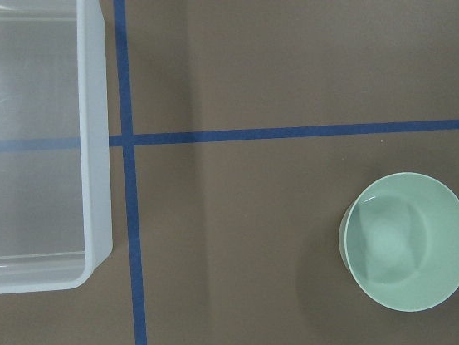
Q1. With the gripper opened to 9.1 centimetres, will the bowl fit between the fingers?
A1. no

